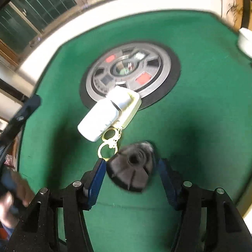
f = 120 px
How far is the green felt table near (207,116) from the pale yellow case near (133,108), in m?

approx. 0.122 meters

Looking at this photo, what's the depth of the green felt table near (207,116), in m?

approx. 0.158 meters

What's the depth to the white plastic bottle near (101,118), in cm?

approx. 16.3 centimeters

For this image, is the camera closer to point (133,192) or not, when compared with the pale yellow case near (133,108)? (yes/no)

yes

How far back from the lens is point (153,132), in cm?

approx. 18.0 centimeters

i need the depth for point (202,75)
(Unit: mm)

approx. 183 millimeters

